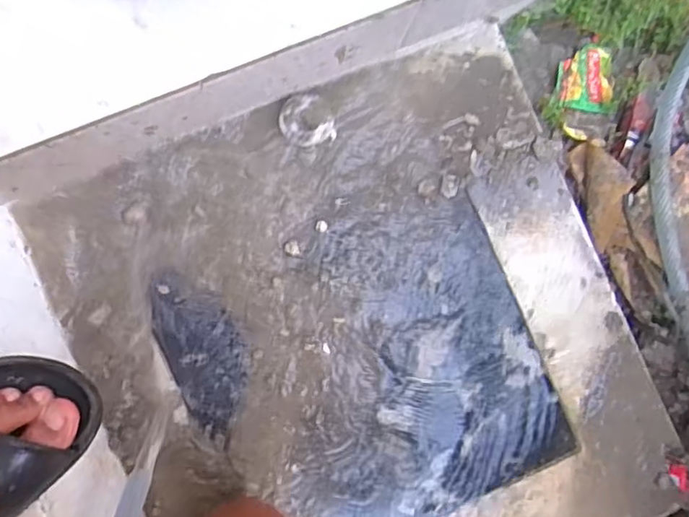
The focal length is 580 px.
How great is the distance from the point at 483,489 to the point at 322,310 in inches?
9.69

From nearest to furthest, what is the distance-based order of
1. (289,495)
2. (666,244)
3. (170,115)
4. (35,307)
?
(170,115)
(35,307)
(289,495)
(666,244)

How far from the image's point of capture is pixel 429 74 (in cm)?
59.6

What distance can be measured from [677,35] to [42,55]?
0.643 m

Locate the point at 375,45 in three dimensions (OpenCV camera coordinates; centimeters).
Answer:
(2.6, -18.2, 49.0)

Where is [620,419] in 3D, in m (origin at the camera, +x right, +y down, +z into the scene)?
(0.288, 0.167, 0.599)

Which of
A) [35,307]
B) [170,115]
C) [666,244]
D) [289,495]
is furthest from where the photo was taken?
[666,244]

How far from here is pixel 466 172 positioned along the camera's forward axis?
587 millimetres

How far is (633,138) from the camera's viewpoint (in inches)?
25.48

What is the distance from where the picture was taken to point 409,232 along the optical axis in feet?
1.899

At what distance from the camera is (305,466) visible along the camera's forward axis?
1.839 ft

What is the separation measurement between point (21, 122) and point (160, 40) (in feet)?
0.358

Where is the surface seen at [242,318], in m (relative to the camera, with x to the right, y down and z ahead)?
(-0.099, 0.059, 0.560)

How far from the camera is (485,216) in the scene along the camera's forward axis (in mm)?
595

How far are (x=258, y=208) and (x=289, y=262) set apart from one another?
0.199 feet

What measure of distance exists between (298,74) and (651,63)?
44.2 cm

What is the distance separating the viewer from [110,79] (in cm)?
39.6

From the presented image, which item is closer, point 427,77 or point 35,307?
point 35,307

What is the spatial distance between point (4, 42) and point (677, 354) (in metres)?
0.716

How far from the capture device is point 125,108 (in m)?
0.400

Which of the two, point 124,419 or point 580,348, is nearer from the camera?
point 124,419

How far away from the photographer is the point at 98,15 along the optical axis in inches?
15.67
